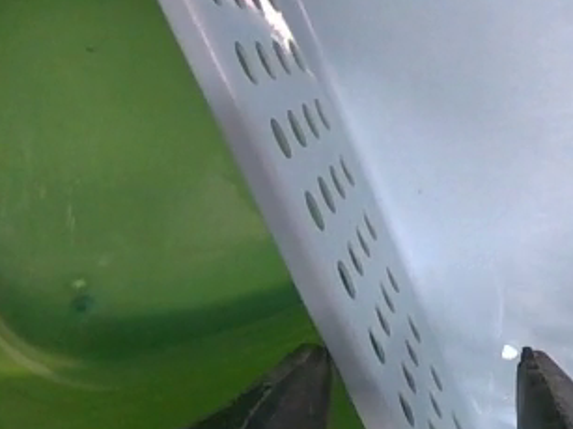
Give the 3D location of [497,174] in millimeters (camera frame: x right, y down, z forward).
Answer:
(62, -12, 230)

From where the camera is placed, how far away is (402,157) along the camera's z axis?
0.231 meters

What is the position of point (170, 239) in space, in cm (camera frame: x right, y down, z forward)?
(-3.9, 0.9, 30.1)

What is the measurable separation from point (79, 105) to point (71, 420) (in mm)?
107

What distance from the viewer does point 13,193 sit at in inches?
10.58

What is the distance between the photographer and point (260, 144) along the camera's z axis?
0.136m

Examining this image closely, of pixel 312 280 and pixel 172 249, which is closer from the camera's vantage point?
pixel 312 280

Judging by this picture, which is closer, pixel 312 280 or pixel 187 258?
pixel 312 280

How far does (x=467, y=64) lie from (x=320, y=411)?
0.418ft

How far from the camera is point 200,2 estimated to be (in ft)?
0.444

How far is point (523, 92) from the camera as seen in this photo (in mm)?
224

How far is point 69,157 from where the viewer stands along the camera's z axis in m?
0.273

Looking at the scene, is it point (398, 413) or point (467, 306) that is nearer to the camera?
point (398, 413)

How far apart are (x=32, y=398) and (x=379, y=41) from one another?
16.7cm

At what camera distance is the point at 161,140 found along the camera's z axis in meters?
0.286

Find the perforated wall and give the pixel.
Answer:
(359,265)

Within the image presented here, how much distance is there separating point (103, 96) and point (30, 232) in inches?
1.93

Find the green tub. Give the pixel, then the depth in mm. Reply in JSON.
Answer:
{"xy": [40, 152], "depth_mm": 269}

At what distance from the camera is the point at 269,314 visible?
330mm
